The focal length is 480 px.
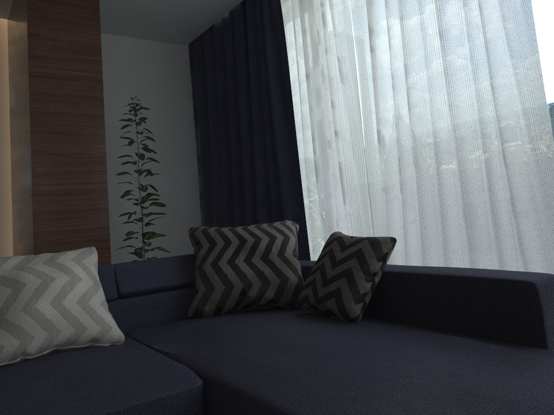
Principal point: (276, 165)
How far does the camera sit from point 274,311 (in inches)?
89.1

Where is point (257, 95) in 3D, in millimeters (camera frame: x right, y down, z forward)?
(-154, -554, 3832)

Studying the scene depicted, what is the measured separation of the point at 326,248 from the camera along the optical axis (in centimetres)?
220

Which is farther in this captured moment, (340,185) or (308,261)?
(340,185)

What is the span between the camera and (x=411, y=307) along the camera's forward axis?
6.15 ft

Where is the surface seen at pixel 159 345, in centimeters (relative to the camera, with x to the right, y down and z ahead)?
(-46, 71, 187)

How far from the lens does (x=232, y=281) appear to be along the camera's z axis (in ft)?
7.43

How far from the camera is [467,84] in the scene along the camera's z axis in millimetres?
2428

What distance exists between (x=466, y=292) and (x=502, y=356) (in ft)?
1.09

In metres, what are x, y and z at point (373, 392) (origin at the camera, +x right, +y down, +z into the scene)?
(0.24, 0.56, 1.17)

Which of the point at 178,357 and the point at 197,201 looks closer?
the point at 178,357

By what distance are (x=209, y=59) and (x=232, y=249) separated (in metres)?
2.56

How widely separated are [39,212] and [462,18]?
2.67 meters

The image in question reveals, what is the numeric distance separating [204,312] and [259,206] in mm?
1576

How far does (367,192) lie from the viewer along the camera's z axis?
296cm

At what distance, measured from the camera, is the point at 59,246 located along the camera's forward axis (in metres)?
2.98

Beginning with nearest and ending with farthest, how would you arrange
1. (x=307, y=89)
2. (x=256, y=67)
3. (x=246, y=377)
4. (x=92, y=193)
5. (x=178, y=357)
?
(x=246, y=377) < (x=178, y=357) < (x=92, y=193) < (x=307, y=89) < (x=256, y=67)

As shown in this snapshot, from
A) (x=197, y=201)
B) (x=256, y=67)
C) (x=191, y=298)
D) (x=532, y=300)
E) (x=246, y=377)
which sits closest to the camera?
(x=246, y=377)

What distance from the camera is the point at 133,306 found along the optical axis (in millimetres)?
2202

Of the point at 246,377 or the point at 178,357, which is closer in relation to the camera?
the point at 246,377

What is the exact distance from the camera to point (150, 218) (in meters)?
4.40

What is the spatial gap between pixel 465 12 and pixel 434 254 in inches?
49.6

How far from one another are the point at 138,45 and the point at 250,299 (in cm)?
314
